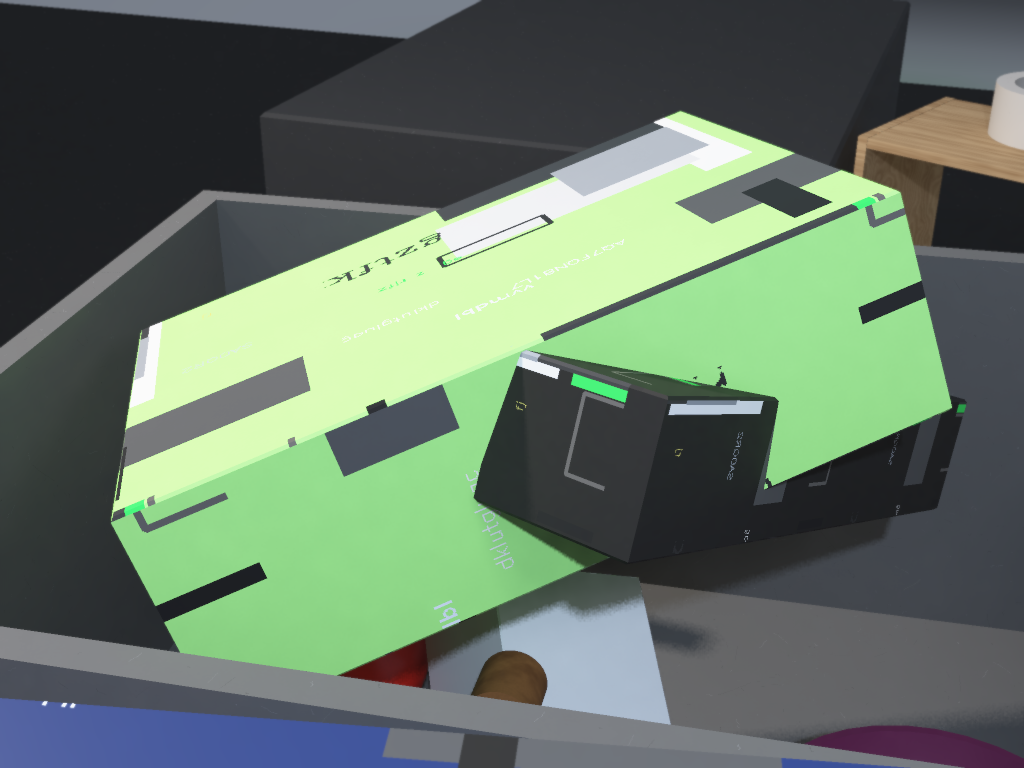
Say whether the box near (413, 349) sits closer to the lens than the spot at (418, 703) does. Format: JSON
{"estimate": false}
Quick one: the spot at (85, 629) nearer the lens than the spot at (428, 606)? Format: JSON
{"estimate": false}
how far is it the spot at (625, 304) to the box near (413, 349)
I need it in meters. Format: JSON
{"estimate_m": 0.057}
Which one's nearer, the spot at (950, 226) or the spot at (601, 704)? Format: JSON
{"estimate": "spot at (601, 704)"}
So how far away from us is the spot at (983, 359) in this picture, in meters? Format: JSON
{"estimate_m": 0.514}
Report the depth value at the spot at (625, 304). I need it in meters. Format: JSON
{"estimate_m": 0.313}
